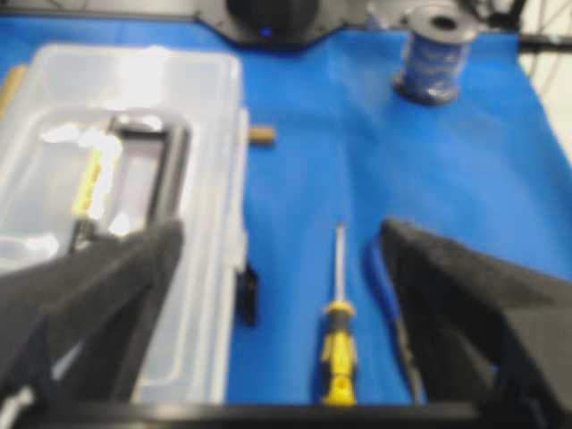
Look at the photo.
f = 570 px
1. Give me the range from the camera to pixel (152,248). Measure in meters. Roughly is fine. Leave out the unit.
0.14
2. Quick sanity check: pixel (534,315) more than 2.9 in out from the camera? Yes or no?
Yes
